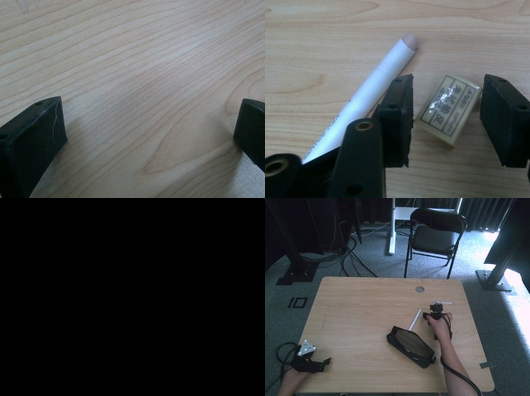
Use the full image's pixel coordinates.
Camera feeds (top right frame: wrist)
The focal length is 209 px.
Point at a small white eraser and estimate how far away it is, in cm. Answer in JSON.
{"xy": [448, 110], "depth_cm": 10.3}
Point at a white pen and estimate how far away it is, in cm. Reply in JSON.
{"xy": [368, 94], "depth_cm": 11.7}
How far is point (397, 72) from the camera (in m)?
0.124
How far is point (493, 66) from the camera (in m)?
0.120
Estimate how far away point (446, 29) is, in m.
0.136
